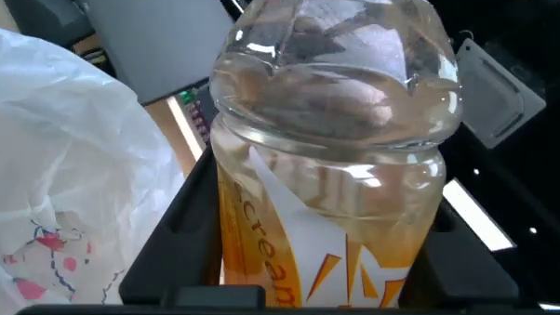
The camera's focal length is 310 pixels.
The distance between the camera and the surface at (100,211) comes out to 378 millimetres.
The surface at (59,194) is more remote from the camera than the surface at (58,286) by 50 millimetres.
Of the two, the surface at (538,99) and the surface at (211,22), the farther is the surface at (538,99).
